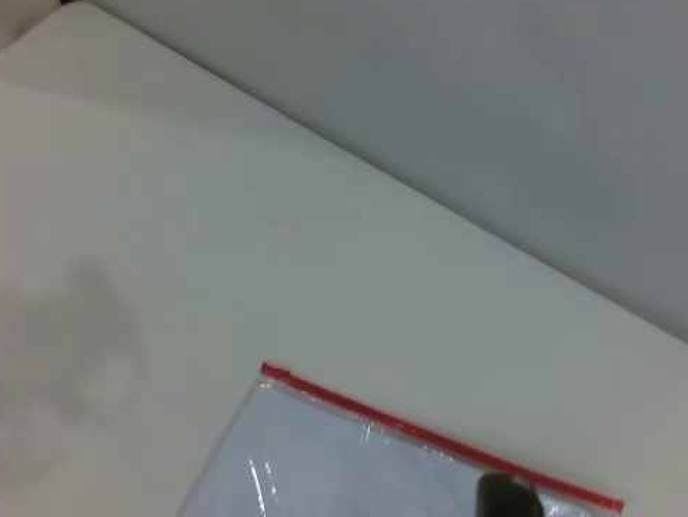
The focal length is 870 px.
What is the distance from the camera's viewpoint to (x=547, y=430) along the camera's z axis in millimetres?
706

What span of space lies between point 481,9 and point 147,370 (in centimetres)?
42.2

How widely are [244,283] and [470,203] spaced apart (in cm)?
22.5

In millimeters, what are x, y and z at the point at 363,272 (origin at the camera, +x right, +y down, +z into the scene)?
(18, 13, 812)

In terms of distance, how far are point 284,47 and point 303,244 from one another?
0.601 feet

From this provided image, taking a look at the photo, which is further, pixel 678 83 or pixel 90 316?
pixel 90 316

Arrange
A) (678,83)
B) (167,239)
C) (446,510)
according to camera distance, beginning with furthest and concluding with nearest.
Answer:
(167,239) > (446,510) > (678,83)

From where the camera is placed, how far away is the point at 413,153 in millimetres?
812

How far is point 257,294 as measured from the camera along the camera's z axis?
31.90 inches

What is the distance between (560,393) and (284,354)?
0.241 m

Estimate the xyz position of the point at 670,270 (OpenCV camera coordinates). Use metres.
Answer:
(0.260, 0.010, 0.692)

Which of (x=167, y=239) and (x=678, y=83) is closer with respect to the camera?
(x=678, y=83)

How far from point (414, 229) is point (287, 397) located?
0.680 ft

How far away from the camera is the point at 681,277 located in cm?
69.1

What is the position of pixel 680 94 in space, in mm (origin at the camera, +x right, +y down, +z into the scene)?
(207, -101, 541)

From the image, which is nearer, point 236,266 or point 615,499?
point 615,499

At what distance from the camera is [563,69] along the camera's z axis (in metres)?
0.592

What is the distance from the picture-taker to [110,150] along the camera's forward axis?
0.928 m

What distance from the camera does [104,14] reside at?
104.7 centimetres

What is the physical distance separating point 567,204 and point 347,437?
0.265m

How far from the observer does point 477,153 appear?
74.1cm

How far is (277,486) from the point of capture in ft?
2.317

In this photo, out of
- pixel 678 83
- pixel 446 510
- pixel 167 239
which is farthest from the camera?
pixel 167 239
